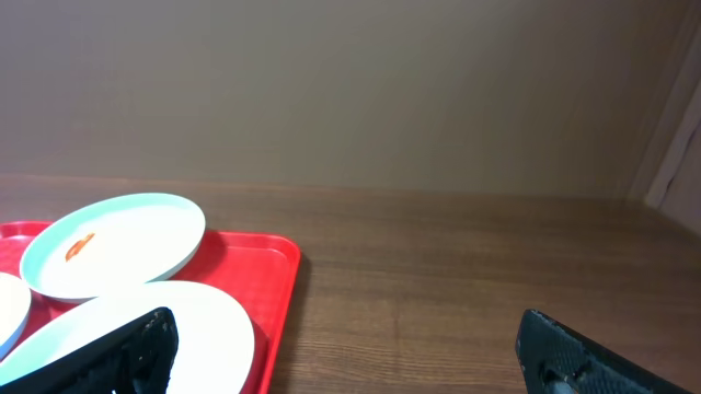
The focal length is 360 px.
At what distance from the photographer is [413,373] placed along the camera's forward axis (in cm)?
29.6

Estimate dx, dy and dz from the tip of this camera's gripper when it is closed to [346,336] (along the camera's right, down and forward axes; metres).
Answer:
(0.000, 0.096, 0.234)

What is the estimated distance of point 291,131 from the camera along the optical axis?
591 mm

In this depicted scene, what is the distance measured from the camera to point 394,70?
549 millimetres

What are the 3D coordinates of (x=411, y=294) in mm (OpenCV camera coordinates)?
(69, 108, 385)

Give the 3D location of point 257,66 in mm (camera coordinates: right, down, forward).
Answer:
(-138, -200, 548)

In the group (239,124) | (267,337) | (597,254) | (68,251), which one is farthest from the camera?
(239,124)

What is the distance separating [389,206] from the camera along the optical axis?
57.9 centimetres

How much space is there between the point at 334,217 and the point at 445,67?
28.7cm

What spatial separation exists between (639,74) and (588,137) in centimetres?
11.1

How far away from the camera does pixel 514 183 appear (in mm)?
627

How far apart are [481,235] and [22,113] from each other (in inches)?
29.95

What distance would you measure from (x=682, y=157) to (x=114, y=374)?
2.598ft

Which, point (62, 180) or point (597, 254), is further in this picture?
point (62, 180)

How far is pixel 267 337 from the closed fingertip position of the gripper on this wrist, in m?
0.26

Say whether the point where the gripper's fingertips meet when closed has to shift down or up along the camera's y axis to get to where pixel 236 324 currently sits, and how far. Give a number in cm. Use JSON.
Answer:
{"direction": "down", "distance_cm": 7.6}

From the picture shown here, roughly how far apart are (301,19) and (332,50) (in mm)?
62

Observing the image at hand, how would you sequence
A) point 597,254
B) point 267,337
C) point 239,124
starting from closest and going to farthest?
point 267,337 < point 597,254 < point 239,124

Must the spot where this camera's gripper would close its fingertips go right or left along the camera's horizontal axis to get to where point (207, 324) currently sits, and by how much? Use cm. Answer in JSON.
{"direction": "left", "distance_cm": 12.4}

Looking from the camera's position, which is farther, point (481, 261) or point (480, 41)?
point (480, 41)

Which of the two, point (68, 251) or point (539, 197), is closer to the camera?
point (68, 251)

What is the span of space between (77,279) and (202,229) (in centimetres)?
13.4

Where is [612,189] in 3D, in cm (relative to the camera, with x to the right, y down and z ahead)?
(47.6, -1.0, 63.1)

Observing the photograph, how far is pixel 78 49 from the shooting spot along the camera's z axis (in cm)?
54.1

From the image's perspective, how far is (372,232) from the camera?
504 millimetres

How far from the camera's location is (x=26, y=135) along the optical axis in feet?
1.97

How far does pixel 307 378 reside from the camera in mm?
288
